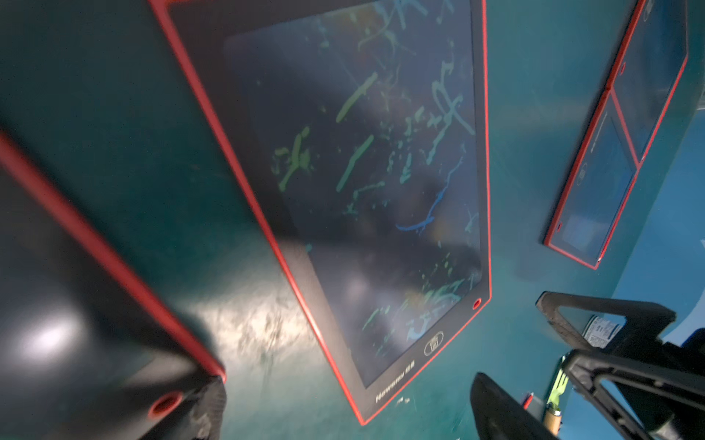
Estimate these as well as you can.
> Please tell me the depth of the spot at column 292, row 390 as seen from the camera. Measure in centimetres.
The camera is 12.8 cm from the spot at column 292, row 390.
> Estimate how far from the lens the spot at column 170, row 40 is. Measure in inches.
Close to 2.8 in.
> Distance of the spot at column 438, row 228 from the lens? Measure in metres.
About 0.153 m from the camera.
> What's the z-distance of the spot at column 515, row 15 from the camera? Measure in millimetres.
Somewhere near 140 mm.
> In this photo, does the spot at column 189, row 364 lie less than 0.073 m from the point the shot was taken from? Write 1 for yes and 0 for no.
0
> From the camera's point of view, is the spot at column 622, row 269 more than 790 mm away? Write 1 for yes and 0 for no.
0
